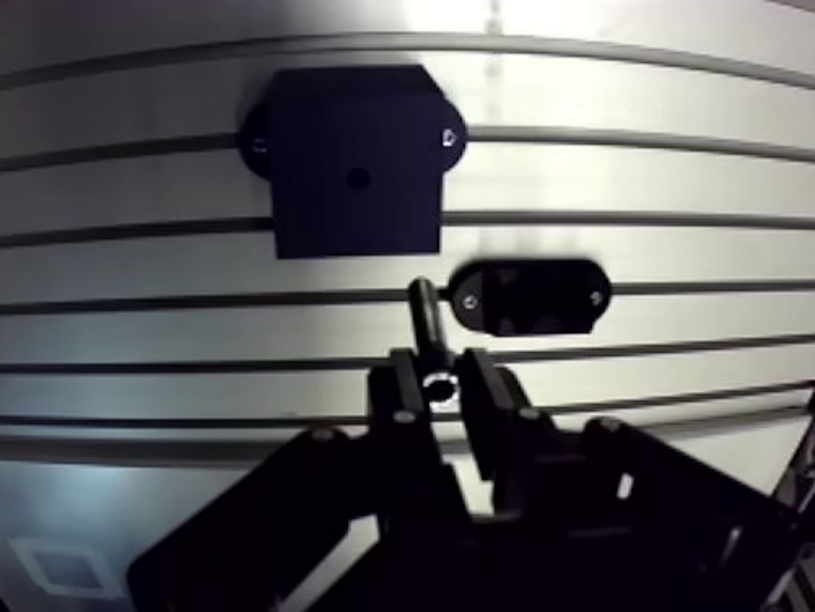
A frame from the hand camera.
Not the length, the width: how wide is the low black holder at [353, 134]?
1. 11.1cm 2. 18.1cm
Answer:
1
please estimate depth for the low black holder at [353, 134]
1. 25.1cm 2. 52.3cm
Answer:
1
